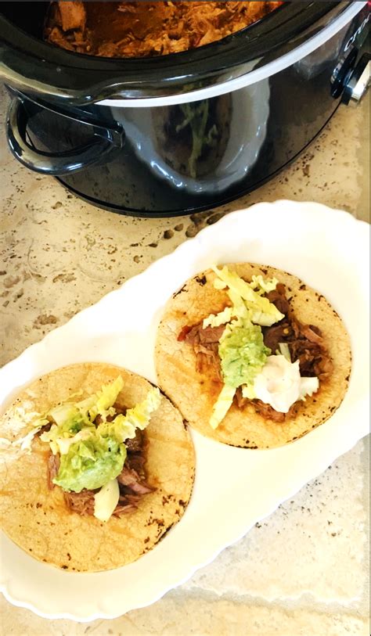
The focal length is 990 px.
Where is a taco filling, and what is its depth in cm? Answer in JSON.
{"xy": [257, 349], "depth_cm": 72.1}
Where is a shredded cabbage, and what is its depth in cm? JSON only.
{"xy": [249, 296], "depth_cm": 74.5}
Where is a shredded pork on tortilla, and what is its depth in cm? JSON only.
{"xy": [273, 335], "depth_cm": 74.5}
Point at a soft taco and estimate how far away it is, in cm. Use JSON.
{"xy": [253, 355], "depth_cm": 71.8}
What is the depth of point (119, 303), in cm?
75.4
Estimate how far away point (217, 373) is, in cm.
74.2
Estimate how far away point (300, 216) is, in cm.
76.9
